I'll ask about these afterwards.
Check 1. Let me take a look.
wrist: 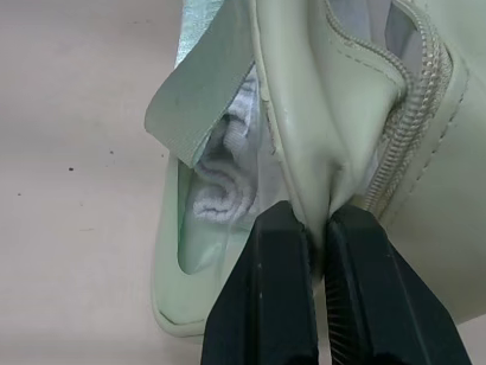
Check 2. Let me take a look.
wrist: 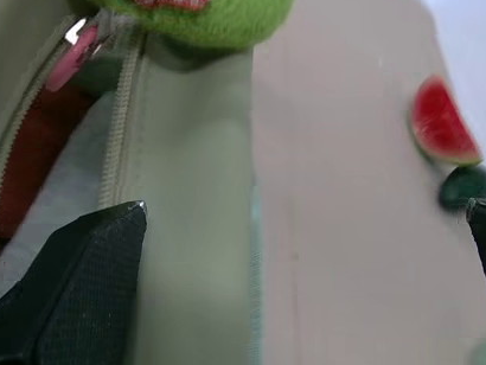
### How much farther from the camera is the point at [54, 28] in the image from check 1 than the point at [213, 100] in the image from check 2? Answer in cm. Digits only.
12.0

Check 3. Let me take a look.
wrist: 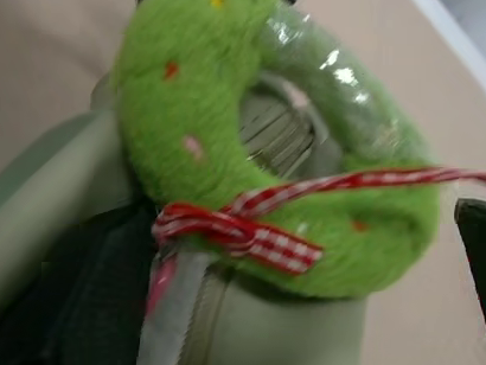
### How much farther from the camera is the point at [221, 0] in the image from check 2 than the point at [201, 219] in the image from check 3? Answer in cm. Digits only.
2.7

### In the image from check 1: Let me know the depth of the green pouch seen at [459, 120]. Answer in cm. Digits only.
9.3

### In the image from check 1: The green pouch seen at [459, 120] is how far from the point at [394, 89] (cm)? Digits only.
1.5

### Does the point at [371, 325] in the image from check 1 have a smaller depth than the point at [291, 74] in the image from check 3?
Yes

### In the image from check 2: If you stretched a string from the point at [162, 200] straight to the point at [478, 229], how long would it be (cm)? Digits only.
7.1

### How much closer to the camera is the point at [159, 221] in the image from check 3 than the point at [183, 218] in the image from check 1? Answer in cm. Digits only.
12.1

